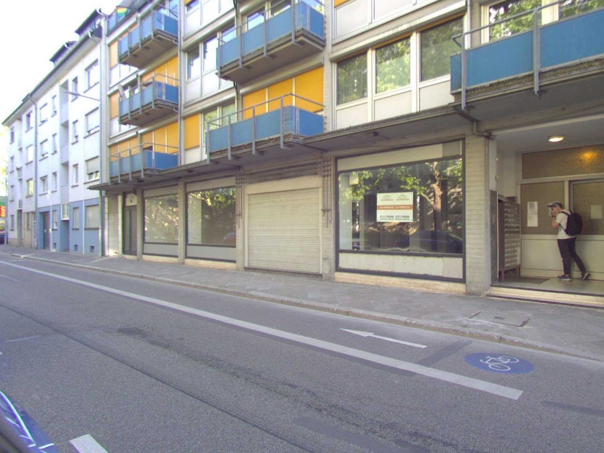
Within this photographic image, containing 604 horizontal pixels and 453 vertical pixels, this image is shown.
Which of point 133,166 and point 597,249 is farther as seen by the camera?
point 133,166

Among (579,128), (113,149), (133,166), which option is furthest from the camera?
(113,149)

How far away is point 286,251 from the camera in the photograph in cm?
1178

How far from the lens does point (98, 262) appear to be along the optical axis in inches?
750

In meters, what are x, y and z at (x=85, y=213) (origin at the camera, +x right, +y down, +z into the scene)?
(-13.49, -0.80, 24.11)

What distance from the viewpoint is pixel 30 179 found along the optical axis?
33901mm

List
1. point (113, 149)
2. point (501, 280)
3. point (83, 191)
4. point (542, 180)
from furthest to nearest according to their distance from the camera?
point (83, 191), point (113, 149), point (542, 180), point (501, 280)

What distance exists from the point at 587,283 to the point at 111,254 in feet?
70.9

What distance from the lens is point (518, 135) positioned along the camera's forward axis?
7.86 meters

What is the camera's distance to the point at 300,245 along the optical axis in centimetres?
1138

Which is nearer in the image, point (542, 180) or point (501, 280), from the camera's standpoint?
point (501, 280)

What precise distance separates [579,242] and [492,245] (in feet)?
8.35

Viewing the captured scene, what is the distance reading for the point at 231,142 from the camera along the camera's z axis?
11243 millimetres

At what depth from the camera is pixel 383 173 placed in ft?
34.2

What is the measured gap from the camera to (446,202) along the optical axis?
16.0 meters

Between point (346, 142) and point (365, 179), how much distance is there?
2453mm

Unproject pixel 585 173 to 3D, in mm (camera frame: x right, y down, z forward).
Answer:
(6520, -1178, 8444)

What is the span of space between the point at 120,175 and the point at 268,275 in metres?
9.08

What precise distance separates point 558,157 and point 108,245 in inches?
834

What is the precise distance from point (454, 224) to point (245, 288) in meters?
10.7

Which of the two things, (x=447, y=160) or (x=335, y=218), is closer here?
(x=447, y=160)

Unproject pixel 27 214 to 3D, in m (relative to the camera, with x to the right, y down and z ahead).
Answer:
(-24.55, -1.08, 34.86)

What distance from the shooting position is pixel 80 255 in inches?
967
